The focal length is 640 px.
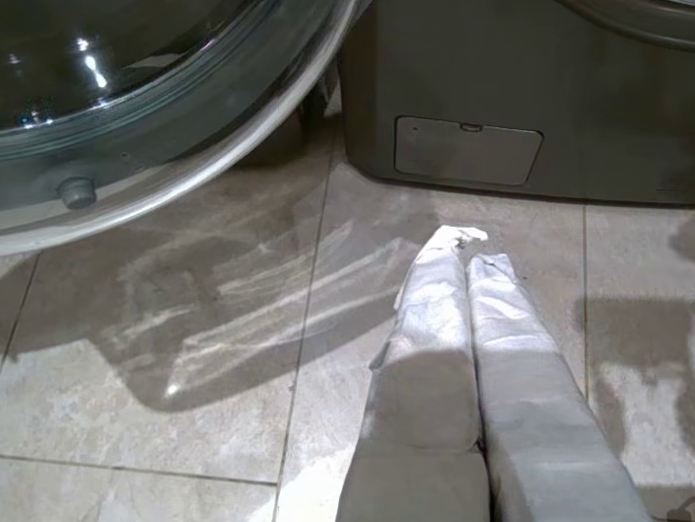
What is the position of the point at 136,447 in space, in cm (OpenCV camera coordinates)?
(-22.9, 20.6, 71.3)

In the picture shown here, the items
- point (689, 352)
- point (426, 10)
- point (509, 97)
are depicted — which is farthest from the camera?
point (689, 352)

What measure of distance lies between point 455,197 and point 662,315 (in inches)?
11.75

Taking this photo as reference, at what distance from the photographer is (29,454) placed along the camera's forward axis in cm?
71.7

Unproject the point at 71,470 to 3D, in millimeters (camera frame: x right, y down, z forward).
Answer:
(-297, 228, 707)

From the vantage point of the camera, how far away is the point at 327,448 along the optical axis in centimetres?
70.1

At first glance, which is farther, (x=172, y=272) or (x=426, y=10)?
(x=172, y=272)

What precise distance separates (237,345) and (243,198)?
19.9 cm

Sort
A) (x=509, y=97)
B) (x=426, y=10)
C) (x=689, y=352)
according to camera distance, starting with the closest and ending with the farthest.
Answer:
(x=426, y=10), (x=509, y=97), (x=689, y=352)

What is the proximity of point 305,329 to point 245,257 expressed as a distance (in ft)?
0.399

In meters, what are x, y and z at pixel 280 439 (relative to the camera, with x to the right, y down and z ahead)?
(-0.072, 0.199, 0.709)

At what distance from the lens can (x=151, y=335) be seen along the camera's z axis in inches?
30.31

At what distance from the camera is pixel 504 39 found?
0.584m

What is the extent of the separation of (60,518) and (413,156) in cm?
55.8

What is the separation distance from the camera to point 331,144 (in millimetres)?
875

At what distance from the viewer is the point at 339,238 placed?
32.14 inches

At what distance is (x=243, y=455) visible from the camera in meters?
0.703

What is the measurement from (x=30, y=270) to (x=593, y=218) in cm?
71.0

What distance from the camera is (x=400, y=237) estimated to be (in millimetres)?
813

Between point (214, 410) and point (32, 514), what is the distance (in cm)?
21.3

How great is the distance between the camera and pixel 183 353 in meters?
0.758

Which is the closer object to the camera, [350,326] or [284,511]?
[284,511]
